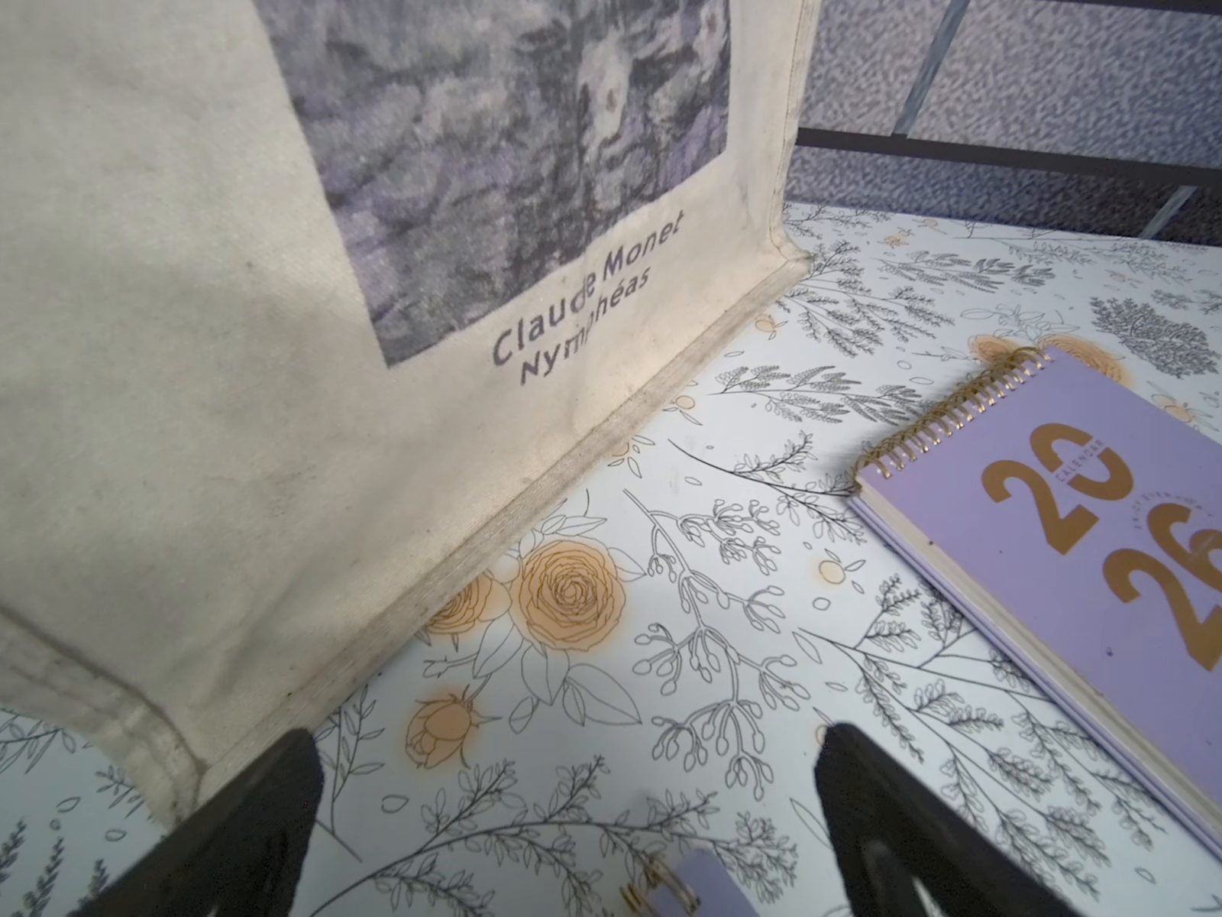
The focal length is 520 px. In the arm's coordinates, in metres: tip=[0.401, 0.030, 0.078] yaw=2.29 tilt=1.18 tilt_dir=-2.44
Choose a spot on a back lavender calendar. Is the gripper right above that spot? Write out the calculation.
Back lavender calendar: at (1083, 520)
Going straight down, the gripper lands at: (556, 808)
Gap right in the picture ~ 0.201 m
Gap up in the picture ~ 0.086 m
Picture right, in the arm's axes = (cos(yaw), sin(yaw)) = (cos(2.29), sin(2.29)) = (-0.659, 0.752)
Picture up, in the arm's axes = (-sin(yaw), cos(yaw)) = (-0.752, -0.659)
Move = gap right * picture right + gap up * picture up = 0.201 * (-0.659, 0.752) + 0.086 * (-0.752, -0.659) = (-0.197, 0.094) m
Goal = tip + move = (0.401, 0.030) + (-0.197, 0.094) = (0.204, 0.124) m
Distance to move = sqrt((-0.197)**2 + 0.094**2) = 0.218 m
Lined up (within 0.02 m)? 0.218 >= 0.02, so no
